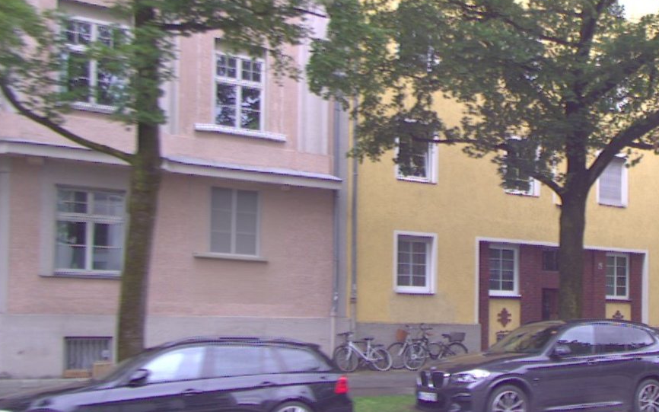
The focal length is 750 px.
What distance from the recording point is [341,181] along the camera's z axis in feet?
68.0

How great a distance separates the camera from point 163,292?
61.4ft

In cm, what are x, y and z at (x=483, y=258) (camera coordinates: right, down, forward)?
(462, 148, 2215)

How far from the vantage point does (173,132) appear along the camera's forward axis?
19308mm

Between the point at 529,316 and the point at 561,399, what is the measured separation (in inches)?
485

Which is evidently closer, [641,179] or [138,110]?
[138,110]

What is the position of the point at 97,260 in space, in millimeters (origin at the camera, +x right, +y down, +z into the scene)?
(-5271, 1278, 18552)

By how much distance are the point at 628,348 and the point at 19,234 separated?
13.2 m

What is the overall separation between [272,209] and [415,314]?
4.89 metres

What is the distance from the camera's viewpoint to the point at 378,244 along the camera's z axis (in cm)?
2088

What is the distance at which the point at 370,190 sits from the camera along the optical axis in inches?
827

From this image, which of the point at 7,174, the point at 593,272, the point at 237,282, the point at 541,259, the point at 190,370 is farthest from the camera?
the point at 541,259

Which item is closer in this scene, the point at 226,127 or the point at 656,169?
the point at 226,127

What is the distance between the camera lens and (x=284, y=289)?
19.8 meters

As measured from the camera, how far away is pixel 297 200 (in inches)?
794

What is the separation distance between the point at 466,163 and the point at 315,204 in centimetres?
493

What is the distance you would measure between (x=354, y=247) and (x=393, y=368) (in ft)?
11.1

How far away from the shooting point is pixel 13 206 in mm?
17863

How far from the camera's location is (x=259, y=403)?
932 centimetres

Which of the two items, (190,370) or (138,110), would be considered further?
(138,110)

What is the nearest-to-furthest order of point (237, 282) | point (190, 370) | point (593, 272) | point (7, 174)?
point (190, 370) → point (7, 174) → point (237, 282) → point (593, 272)

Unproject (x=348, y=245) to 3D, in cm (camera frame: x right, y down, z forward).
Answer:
(55, 103, 2062)

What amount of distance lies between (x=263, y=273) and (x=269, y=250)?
1.85 ft
